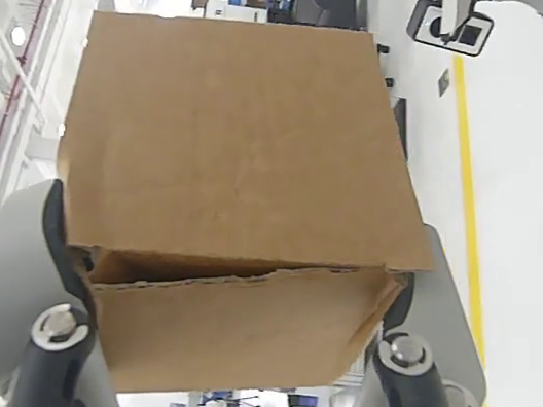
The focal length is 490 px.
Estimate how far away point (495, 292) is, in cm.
196.6
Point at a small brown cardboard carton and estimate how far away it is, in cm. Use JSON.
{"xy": [242, 210], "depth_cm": 10.3}
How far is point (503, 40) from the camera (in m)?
2.127
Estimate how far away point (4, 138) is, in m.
7.857
